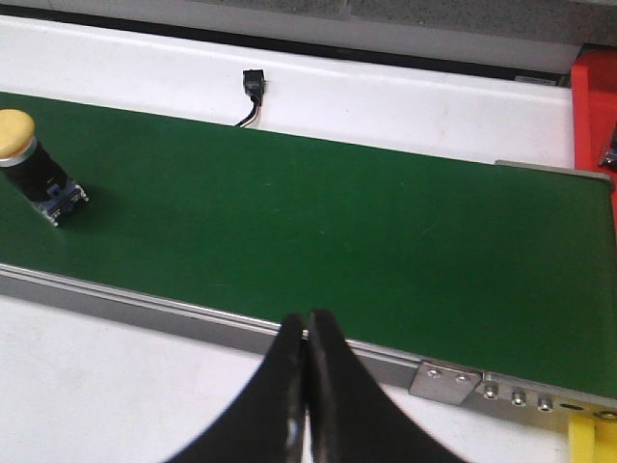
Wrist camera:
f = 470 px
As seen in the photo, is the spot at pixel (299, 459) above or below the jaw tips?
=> below
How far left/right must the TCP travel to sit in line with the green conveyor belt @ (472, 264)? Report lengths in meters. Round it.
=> right by 0.10
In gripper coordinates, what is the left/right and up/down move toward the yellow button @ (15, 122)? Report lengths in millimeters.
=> left by 169, then up by 27
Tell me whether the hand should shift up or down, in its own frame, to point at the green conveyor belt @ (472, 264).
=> down
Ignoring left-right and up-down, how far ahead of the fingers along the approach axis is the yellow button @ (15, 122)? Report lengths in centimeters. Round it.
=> 18
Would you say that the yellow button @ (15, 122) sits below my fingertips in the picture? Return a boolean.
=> false
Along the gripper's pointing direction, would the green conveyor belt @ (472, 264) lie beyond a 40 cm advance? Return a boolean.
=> false
